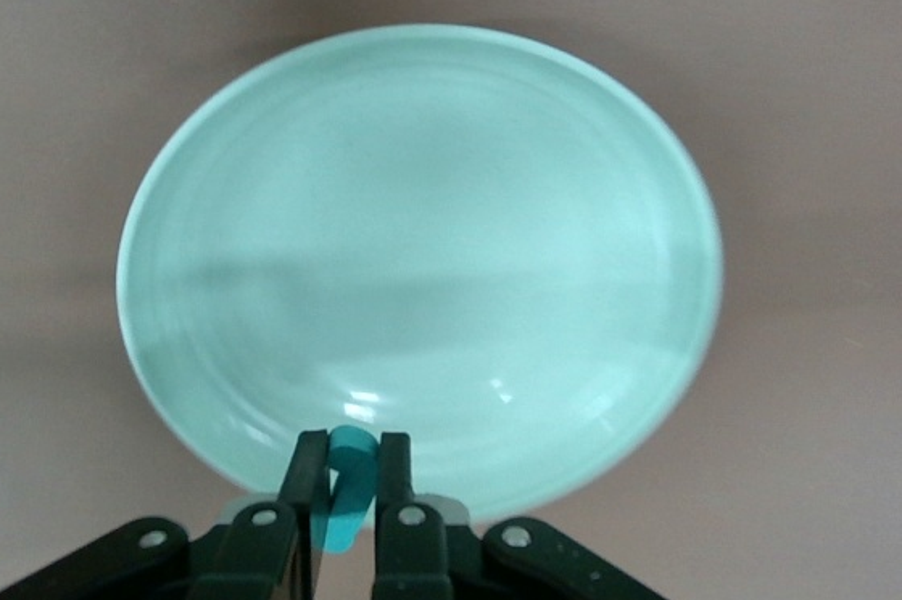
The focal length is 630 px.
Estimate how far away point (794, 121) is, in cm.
20.8
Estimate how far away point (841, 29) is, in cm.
19.5
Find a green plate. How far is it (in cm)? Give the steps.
Position in the image: (419, 258)
Edges: (122, 231), (719, 302)
Apparent span = √((719 - 122)² + (302 - 231)²) = 601 px
True span ≈ 19.4 cm
Distance from the camera = focal length · true span / apparent span = 630 · 19.4 / 601 = 20.3 cm
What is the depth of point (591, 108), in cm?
18.7
